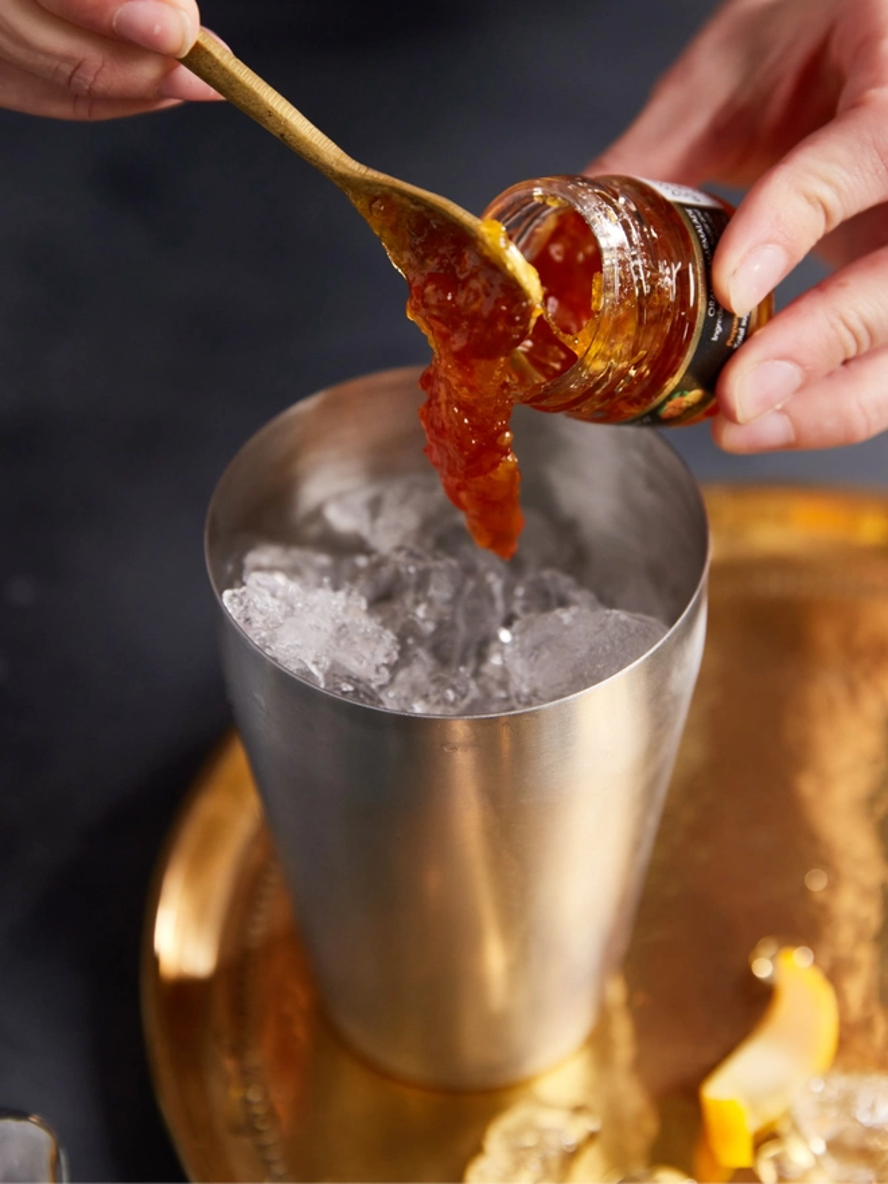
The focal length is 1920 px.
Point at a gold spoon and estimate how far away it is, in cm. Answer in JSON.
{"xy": [365, 183], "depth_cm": 31.4}
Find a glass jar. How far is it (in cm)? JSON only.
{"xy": [622, 298], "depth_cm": 32.5}
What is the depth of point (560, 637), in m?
0.344
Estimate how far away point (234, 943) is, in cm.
40.5
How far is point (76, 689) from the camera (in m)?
0.463
